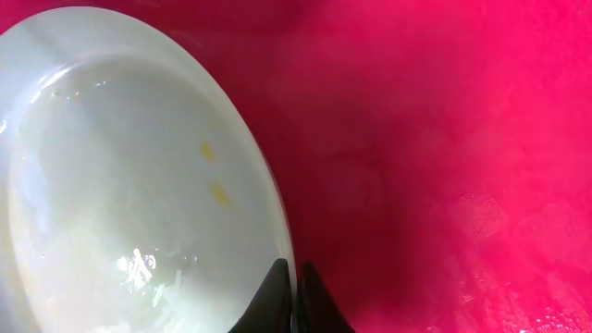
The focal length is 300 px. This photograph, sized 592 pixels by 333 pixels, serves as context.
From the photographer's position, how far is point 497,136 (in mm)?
80

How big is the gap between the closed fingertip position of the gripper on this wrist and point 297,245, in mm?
11

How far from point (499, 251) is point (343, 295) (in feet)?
0.155

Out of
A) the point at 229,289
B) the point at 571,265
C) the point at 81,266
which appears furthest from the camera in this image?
the point at 81,266

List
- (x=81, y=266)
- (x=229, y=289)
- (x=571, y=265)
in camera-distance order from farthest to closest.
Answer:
(x=81, y=266)
(x=229, y=289)
(x=571, y=265)

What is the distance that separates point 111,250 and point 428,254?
4.78 inches

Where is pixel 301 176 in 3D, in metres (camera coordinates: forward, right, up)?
(0.101, 0.003, -0.004)

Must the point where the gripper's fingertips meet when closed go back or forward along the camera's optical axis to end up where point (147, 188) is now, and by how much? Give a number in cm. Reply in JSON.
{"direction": "forward", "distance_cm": 2.1}

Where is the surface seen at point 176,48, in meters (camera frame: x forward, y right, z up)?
(0.109, -0.043, 0.043)

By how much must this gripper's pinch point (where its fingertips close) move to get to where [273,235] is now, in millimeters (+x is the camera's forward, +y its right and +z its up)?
(7, -7, 11)

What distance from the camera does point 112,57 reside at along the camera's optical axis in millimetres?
116

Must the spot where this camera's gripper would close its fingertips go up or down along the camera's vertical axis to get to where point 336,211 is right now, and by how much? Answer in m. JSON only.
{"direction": "up", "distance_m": 0.020}

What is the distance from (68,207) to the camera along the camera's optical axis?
0.429ft

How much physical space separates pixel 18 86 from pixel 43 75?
0.044ft

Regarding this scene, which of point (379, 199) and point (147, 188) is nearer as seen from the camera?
point (379, 199)

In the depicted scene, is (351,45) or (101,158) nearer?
(351,45)

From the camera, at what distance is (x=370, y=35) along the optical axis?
3.57 inches

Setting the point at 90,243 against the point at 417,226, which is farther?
the point at 90,243

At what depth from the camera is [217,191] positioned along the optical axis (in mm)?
106

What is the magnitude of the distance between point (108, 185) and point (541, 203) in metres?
0.148

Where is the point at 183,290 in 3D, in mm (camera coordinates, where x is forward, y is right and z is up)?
(114, -42, -48)

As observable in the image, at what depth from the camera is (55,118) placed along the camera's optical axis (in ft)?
0.420

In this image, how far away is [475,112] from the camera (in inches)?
3.22

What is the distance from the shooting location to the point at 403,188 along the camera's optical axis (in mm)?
90

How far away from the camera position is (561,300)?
0.077m

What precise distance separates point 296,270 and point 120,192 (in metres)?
0.077

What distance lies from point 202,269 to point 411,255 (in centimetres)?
7.3
